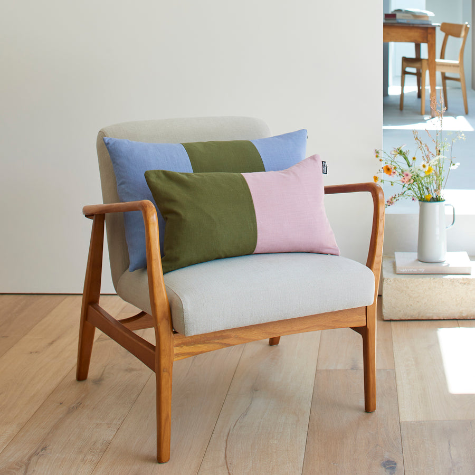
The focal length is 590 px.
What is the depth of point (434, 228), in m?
2.344
